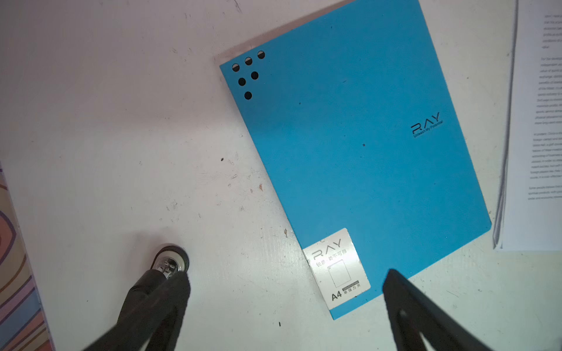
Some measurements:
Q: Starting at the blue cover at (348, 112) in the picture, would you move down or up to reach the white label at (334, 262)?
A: down
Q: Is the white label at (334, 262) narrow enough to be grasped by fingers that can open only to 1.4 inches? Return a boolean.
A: false
